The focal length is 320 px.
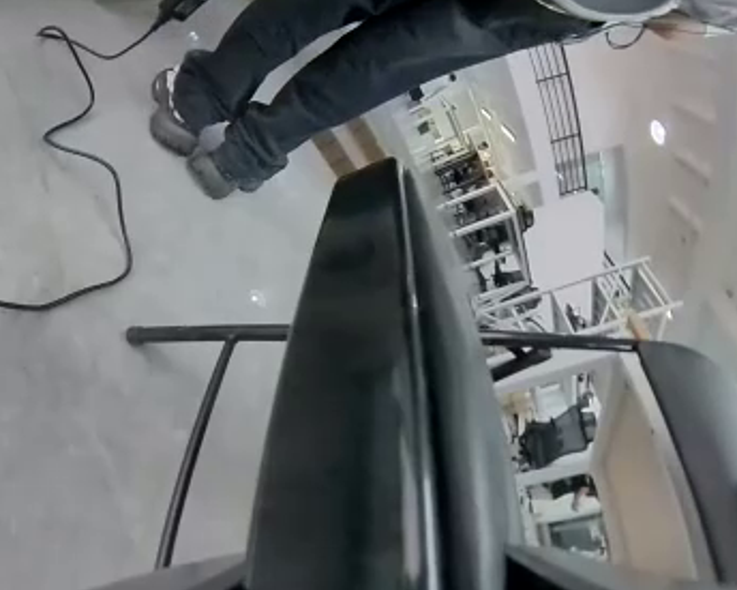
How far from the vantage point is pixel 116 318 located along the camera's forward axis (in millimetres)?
390

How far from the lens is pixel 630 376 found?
0.516 m

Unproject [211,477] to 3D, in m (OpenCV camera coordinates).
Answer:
(-0.241, 0.256, 0.401)

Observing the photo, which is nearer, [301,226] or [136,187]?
[136,187]

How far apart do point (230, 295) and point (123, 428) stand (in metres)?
0.330

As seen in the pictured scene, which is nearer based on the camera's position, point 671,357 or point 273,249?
point 671,357

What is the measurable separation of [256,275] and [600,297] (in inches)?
115.99

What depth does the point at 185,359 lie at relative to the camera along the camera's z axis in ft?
1.501

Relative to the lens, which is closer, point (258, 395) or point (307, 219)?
point (258, 395)

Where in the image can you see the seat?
[386, 404]

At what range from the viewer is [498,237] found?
4426mm

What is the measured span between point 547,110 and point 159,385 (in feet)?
26.003

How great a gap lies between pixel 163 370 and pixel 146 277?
0.493 feet

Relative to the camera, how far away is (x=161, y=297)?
472 mm

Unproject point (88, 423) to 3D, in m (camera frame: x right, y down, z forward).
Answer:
(-0.331, 0.126, 0.292)

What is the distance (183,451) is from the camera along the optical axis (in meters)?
0.378

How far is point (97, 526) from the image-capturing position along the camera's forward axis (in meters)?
0.235

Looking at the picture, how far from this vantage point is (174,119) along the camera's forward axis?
0.628 metres
